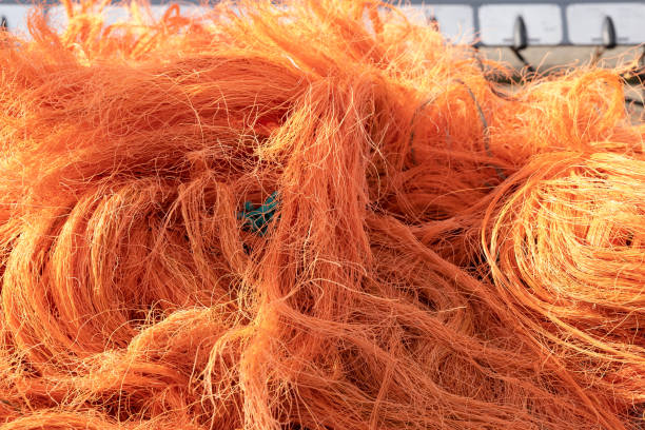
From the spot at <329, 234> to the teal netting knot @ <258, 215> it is 0.125 m.
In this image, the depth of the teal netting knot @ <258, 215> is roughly 1.194 m.
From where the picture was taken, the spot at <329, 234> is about 1.119 m away.
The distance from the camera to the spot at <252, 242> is 1.172 m.
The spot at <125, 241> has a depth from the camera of 1.149 m.
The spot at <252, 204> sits 1.205 m from the camera.
